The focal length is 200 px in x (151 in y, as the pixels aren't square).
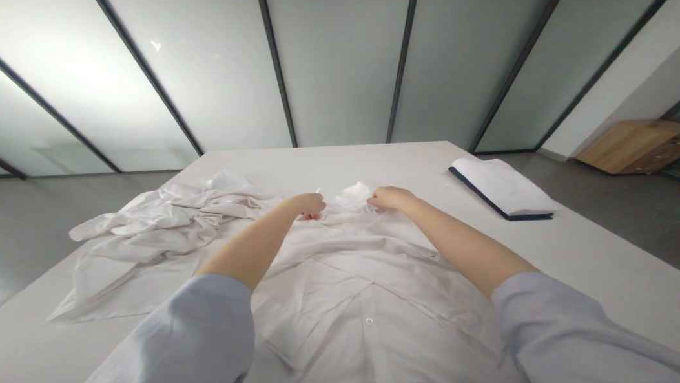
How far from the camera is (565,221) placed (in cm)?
49.3

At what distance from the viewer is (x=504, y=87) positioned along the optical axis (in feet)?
6.071

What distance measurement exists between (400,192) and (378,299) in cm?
27.3

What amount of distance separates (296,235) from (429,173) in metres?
0.552

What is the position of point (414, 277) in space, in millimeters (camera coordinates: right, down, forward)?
(132, 203, 357)

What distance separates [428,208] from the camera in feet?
1.223

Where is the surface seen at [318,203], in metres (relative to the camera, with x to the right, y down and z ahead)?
(-0.049, 0.035, 0.448)

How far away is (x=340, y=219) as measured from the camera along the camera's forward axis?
489 millimetres

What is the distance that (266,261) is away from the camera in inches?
12.03

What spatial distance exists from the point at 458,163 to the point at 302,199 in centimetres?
58.8

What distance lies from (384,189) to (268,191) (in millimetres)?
358

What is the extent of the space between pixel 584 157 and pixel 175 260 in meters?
3.954

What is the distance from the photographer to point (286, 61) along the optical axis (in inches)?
62.64

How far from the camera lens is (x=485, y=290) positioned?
272 mm

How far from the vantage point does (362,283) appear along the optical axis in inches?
13.75

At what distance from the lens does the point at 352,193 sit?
1.920 ft

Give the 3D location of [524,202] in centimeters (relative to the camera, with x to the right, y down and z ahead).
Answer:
(46.8, 3.7, 51.5)

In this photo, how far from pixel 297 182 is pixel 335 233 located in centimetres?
31.1
